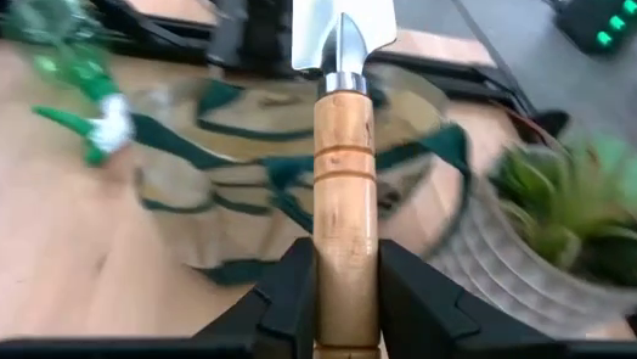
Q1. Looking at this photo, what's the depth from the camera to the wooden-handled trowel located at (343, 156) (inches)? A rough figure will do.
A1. 4 in

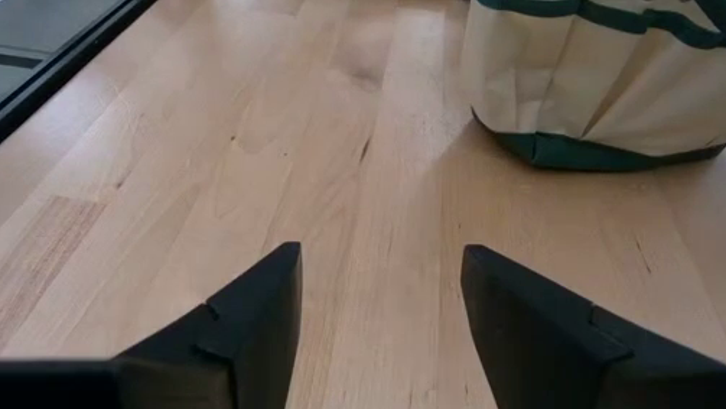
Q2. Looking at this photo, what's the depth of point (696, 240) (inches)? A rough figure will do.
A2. 11 in

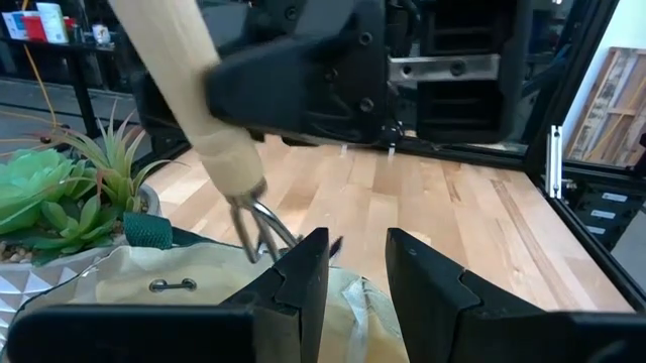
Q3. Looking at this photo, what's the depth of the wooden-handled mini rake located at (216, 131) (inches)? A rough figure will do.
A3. 4 in

